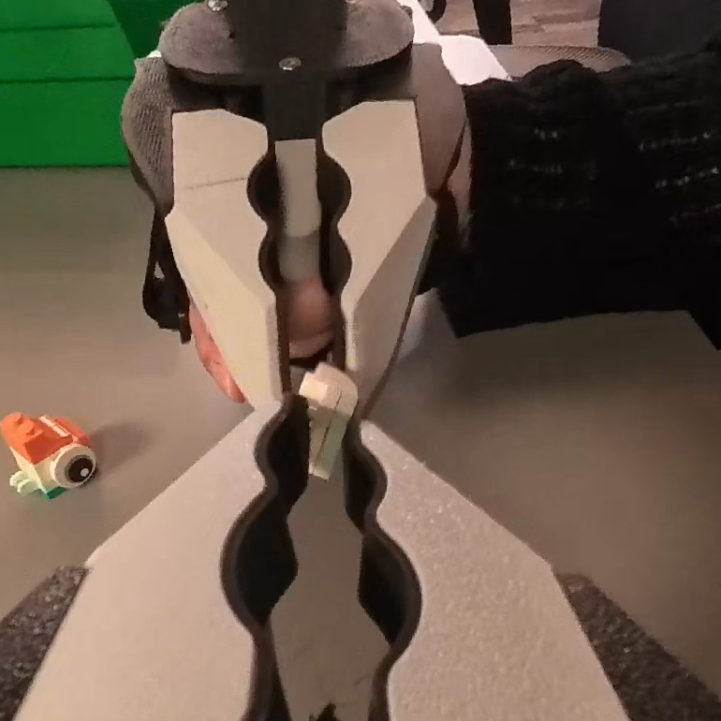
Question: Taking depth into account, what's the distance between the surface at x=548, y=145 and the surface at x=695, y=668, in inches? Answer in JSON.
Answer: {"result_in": 8.1}

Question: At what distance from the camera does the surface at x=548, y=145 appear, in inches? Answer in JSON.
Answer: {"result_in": 12.5}

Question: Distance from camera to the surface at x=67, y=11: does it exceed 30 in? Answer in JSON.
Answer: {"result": false}

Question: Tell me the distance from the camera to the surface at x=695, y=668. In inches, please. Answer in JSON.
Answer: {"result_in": 7.4}

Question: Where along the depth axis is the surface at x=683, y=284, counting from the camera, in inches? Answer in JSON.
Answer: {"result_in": 13.1}

